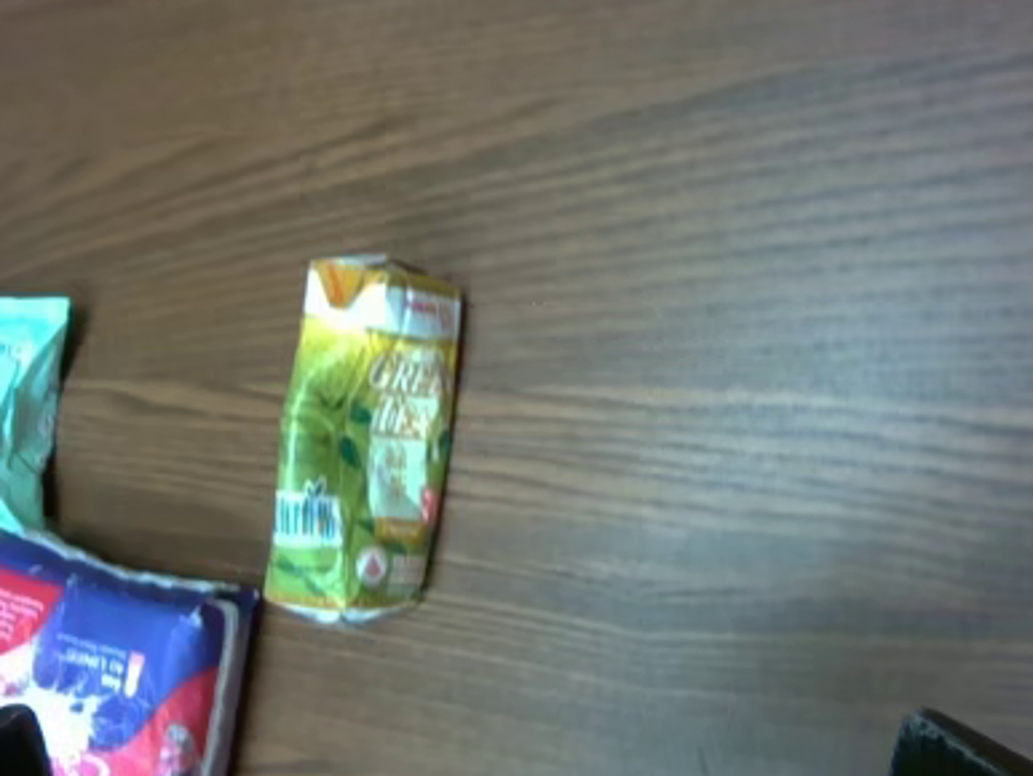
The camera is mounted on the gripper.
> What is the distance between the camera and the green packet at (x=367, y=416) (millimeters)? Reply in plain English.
Relative to the camera, the green packet at (x=367, y=416) sits at a depth of 332 mm.
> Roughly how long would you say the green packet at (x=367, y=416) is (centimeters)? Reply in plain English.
At its longest, the green packet at (x=367, y=416) measures roughly 13.4 cm.
